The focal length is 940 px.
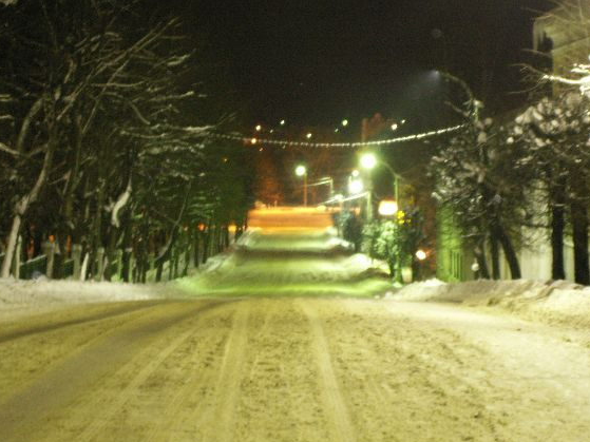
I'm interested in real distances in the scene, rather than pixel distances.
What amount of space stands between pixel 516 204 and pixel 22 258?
21.4m

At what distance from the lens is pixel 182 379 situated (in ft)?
30.9

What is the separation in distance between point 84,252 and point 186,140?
8.20 m

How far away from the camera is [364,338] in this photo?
12.5m

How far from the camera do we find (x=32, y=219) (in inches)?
1413

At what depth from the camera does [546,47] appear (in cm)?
4449

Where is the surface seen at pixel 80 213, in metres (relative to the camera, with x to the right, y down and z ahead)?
(-8.24, -0.28, 35.77)

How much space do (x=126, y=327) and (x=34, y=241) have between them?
27759mm

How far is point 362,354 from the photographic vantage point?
35.9 ft

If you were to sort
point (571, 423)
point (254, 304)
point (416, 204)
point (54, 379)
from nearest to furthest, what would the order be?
1. point (571, 423)
2. point (54, 379)
3. point (254, 304)
4. point (416, 204)

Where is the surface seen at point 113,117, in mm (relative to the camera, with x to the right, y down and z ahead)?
(-6928, -3946, 35470)

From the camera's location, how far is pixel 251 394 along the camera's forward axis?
868 cm

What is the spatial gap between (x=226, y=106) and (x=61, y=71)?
1989cm

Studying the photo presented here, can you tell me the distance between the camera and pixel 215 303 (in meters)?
21.8

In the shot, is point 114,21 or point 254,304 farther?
point 114,21

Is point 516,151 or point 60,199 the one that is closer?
point 516,151

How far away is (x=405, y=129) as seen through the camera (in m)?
78.1

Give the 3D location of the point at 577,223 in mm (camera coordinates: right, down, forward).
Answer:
(7205, 50, 24111)

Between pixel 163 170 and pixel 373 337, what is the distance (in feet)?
98.3

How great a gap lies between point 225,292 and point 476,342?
117ft

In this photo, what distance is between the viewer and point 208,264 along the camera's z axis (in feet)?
218

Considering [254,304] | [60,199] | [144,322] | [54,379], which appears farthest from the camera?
[60,199]

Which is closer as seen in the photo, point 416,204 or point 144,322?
point 144,322
